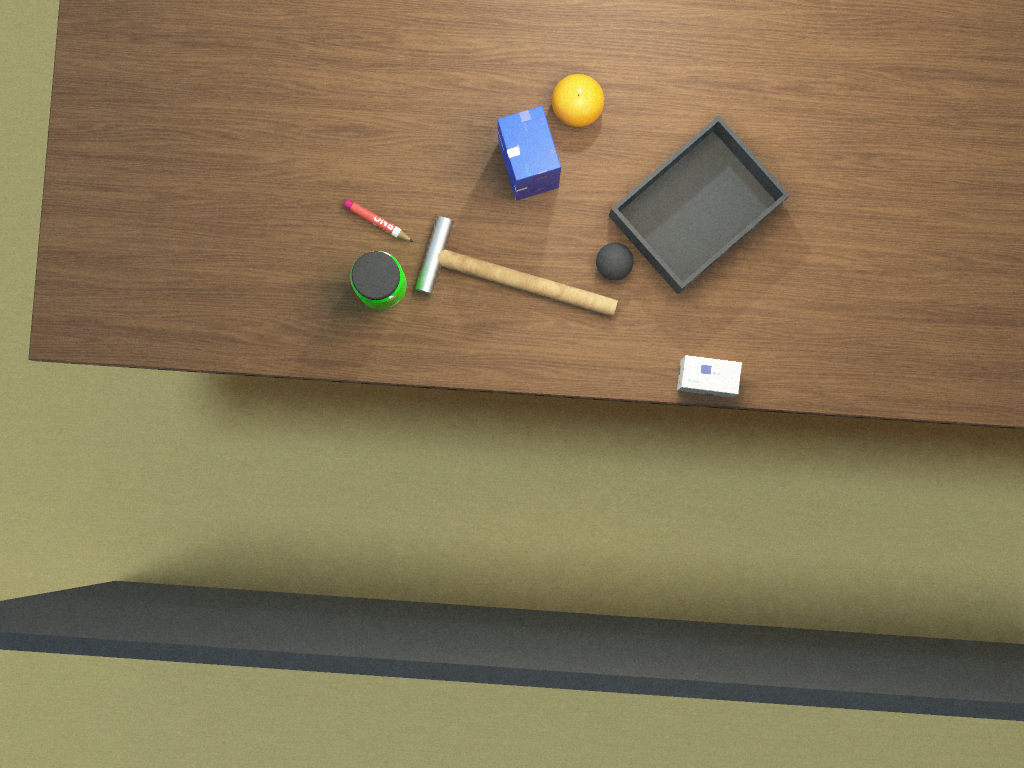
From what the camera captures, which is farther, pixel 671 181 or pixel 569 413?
pixel 569 413

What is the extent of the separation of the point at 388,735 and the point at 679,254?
1.195 metres

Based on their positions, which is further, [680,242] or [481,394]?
[481,394]

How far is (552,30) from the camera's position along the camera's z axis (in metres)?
2.716

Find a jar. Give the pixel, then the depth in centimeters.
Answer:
[378, 280], 257.5 centimeters

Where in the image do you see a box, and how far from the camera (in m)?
(709, 376), 2.603 m

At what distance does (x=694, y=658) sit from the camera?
97.56 inches

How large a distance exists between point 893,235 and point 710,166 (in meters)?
0.283

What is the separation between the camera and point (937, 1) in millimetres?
2717

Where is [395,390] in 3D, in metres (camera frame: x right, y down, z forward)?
(-0.216, 0.012, 3.451)

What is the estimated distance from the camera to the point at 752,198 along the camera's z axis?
8.842 feet

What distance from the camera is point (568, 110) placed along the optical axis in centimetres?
264.4

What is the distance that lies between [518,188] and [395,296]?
0.229 m

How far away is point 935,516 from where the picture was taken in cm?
343.2

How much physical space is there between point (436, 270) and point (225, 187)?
0.333 metres

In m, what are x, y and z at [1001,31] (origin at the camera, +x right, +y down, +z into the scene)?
(0.715, -0.515, 2.714)

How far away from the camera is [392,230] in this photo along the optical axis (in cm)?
268.2

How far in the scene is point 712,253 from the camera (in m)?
2.690
